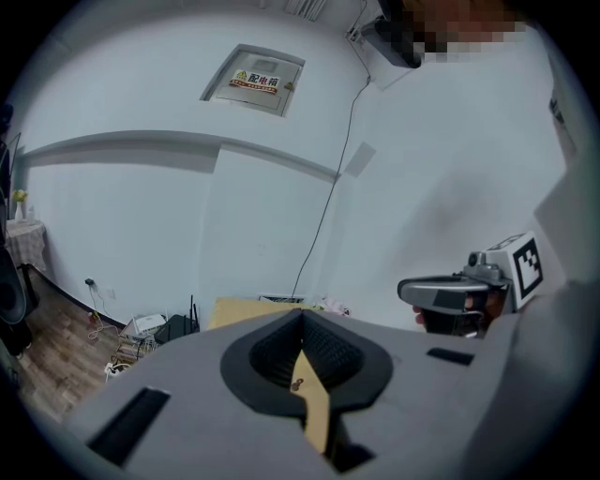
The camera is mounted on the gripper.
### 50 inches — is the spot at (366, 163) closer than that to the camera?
yep

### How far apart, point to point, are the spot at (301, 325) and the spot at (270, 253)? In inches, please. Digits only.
27.0

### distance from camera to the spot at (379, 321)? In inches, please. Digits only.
19.5

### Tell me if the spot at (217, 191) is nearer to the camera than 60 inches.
yep

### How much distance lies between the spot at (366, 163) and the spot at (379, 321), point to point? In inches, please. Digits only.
31.4

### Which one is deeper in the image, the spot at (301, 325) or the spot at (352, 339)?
spot at (301, 325)

